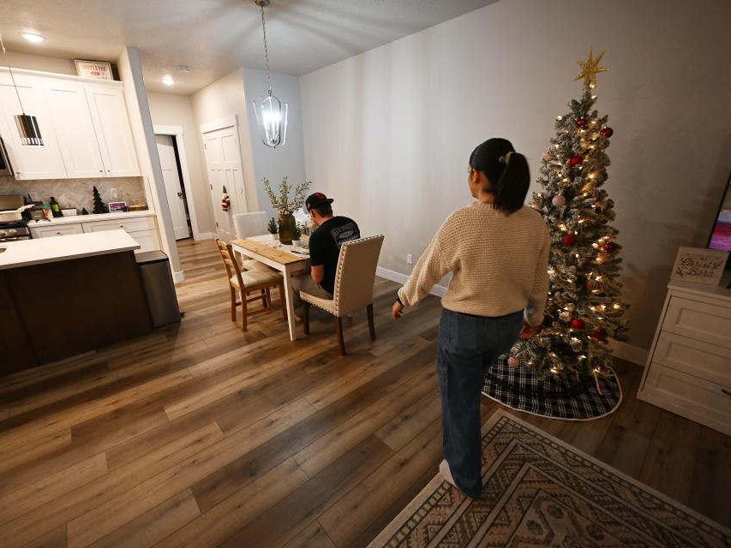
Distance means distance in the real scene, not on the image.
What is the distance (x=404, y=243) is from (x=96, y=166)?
401cm

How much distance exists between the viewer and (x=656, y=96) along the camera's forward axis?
2.11 m

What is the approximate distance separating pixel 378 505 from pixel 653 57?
3064 mm

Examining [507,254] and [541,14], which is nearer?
[507,254]

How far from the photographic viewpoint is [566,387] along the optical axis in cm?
221

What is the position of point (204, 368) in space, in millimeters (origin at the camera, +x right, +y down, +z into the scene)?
(-1255, 736, 2551)

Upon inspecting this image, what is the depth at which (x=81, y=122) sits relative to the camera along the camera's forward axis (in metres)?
3.97

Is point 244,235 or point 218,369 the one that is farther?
point 244,235

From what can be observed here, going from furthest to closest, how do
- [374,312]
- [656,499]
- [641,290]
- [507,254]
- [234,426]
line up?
[374,312]
[641,290]
[234,426]
[656,499]
[507,254]

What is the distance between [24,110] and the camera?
142 inches

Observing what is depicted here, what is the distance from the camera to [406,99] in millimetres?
3629

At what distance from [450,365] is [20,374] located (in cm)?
325

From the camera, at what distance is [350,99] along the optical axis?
13.9 ft

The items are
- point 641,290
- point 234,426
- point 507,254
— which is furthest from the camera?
point 641,290

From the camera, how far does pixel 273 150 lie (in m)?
4.87

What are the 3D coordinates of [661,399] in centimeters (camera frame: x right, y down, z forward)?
(180, 77, 201)

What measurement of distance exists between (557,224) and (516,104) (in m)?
1.37

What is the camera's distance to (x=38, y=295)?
8.30 ft

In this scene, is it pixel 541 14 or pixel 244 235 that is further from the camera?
pixel 244 235

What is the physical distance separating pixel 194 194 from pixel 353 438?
6370 mm

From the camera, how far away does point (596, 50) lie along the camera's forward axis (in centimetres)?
229

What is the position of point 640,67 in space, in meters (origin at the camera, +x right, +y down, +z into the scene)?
(1.79, -1.35, 2.14)

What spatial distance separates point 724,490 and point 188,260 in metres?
6.13
